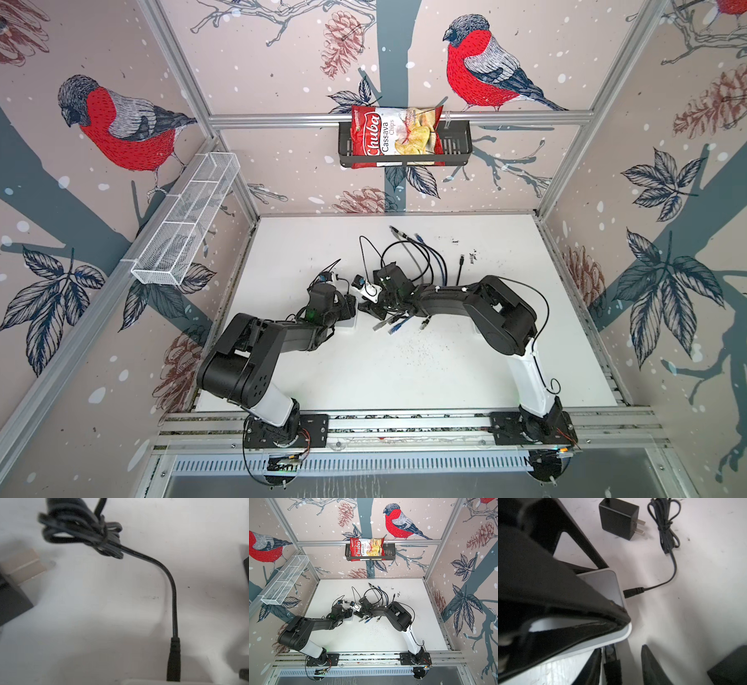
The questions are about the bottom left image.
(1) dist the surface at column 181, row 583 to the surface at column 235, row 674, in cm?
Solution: 7.7 centimetres
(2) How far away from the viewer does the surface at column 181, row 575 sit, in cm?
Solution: 13.4 centimetres
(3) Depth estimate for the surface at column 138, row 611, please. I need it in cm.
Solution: 12.0 centimetres
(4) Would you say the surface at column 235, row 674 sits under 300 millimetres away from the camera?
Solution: yes
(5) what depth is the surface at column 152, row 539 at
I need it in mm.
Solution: 141 millimetres
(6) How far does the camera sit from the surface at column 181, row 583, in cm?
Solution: 13.1 centimetres
